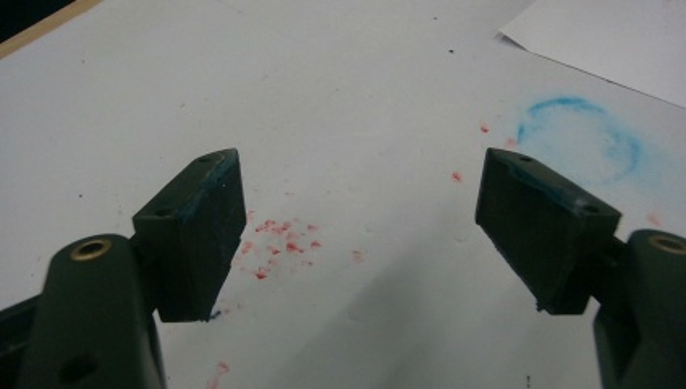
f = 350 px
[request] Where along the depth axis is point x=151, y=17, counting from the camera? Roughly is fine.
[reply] 0.29 m
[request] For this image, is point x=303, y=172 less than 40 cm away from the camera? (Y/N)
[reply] Y
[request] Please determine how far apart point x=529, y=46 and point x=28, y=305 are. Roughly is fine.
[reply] 0.22 m
